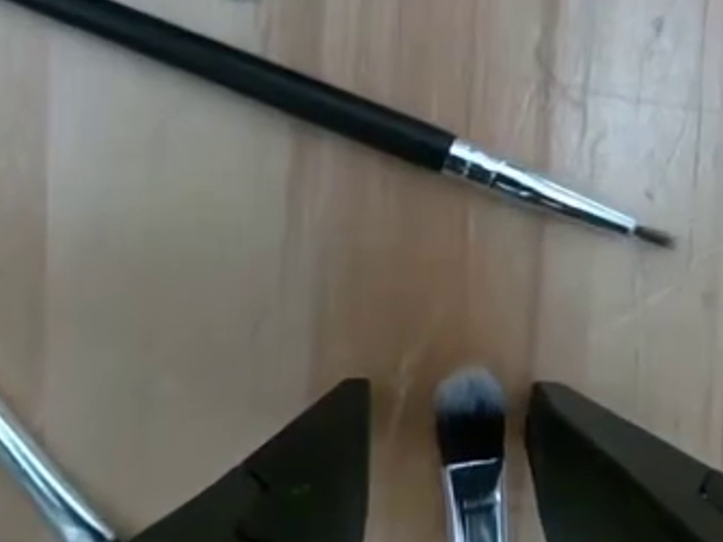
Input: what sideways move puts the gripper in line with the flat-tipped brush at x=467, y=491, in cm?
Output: From here, 0.2 cm to the right.
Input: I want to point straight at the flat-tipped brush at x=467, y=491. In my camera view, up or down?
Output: Shift down.
